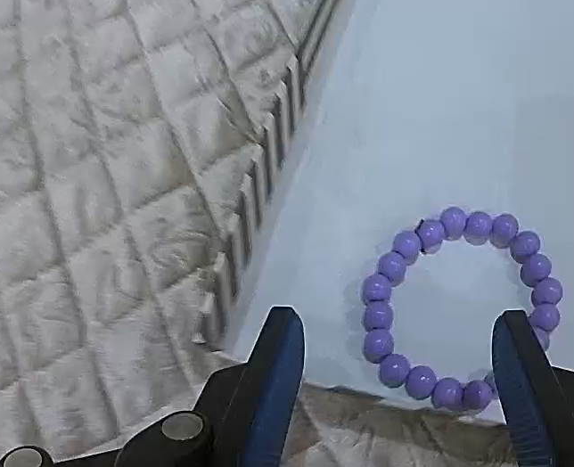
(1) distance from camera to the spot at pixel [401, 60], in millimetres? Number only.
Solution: 215
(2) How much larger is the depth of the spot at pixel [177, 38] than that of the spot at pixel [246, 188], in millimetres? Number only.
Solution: 81
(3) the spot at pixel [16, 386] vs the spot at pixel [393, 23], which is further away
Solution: spot at pixel [393, 23]
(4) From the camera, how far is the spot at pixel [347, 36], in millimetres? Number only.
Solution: 223
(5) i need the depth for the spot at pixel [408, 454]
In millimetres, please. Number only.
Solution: 161
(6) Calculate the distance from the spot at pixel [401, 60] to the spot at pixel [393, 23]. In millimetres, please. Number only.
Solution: 21
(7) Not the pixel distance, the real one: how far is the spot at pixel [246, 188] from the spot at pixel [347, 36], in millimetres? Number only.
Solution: 100
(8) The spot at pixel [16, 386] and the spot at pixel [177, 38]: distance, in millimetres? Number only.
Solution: 165
